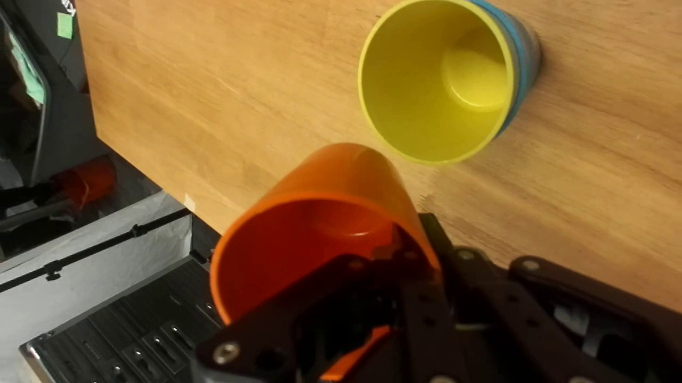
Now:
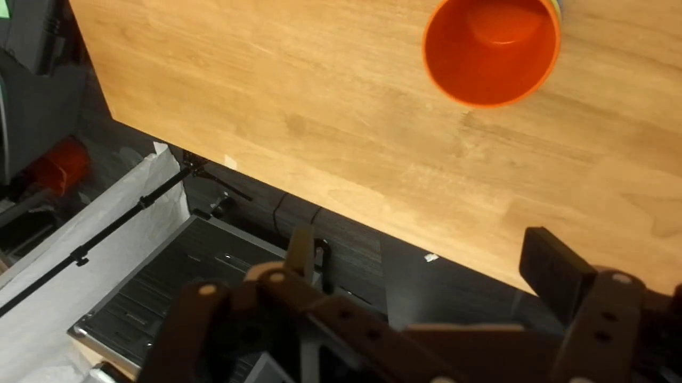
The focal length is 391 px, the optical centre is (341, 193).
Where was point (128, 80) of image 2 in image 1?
[114, 100]
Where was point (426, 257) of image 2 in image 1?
hidden
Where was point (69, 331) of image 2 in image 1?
[21, 347]
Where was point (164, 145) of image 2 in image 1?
hidden
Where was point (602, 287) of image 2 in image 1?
on the gripper
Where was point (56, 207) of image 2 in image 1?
[75, 219]
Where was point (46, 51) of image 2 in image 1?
hidden
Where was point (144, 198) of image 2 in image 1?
[138, 227]
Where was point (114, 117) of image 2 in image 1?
[98, 135]
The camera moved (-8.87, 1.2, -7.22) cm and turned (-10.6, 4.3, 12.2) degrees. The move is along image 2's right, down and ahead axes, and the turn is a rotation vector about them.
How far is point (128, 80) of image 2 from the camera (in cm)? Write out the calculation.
Same point in image 1: (114, 100)
Lens distortion: small
Corrected for the turn = (114, 100) rotated by (10.6, -4.3, -12.2) degrees = (35, 73)
Parallax in x = 35 − 128 = -93 px
Pixels from centre = 35 − 341 = -306 px
Depth = (focal length × move right − pixels from centre × move ahead) / parallax = (391 × (-8.87) − (-306) × (-7.22)) / (-93) = (-3468.17 − 2209.32) / (-93) = -5677.49 / (-93) = 61.0 cm
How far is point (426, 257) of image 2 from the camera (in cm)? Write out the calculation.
Same point in image 1: hidden, so can't triangulate
Estimated depth ≈ 93.0 cm
